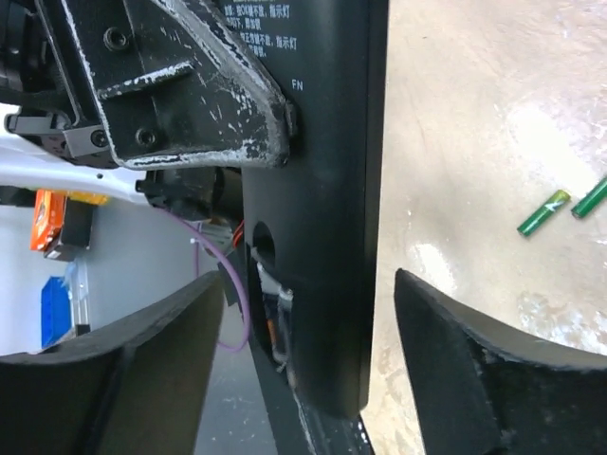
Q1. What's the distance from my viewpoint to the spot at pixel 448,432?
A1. 3.6 inches

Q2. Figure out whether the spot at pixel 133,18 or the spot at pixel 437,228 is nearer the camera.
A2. The spot at pixel 133,18

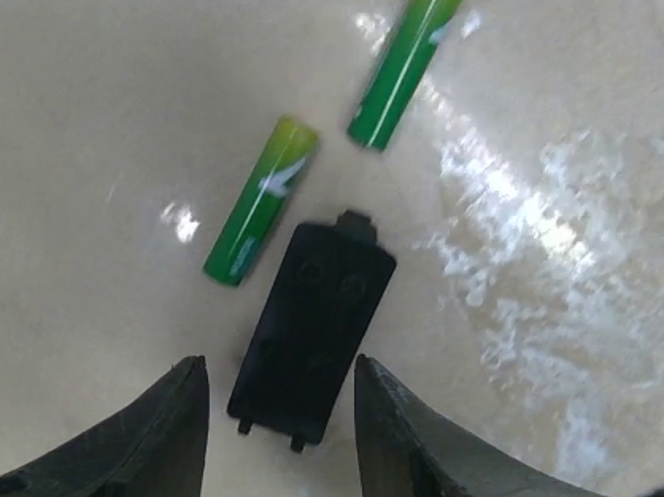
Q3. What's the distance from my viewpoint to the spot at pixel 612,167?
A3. 6.3 inches

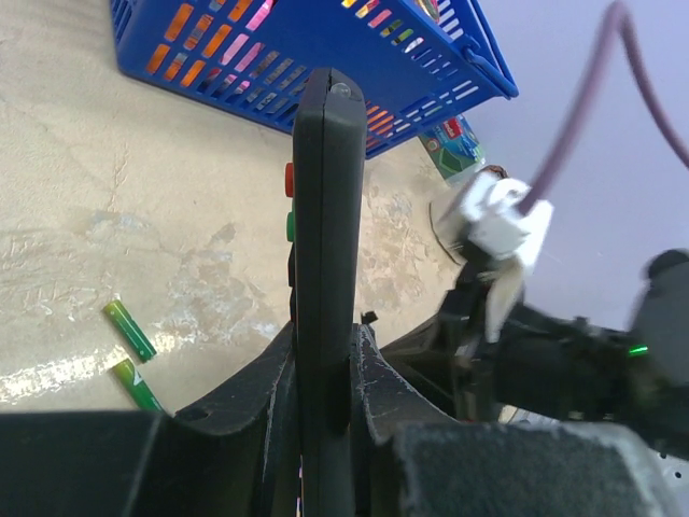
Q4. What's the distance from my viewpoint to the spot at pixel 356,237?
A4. 3.5 inches

